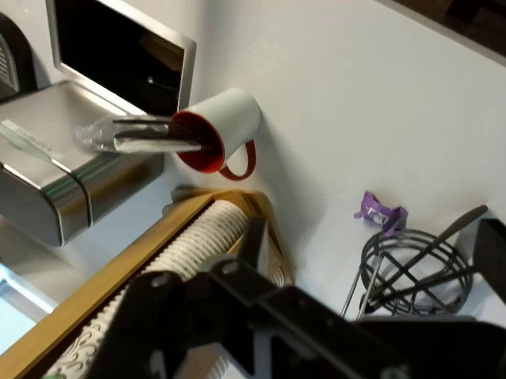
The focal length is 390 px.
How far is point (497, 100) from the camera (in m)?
0.424
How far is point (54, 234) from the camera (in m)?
0.588
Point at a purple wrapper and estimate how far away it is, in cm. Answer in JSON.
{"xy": [389, 217], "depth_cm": 54.6}
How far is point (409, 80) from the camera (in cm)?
45.3
